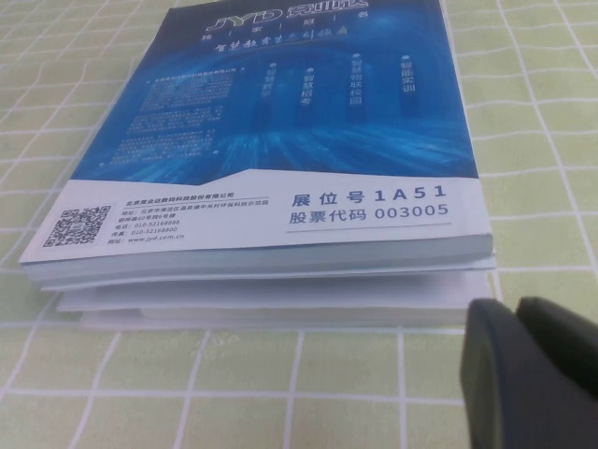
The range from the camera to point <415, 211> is 23.6 centimetres.
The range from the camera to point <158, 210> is 27.3 centimetres.
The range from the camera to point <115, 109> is 36.0 centimetres.
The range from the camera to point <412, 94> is 30.4 centimetres.
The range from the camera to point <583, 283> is 25.3 centimetres.
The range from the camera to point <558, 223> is 28.2 centimetres.
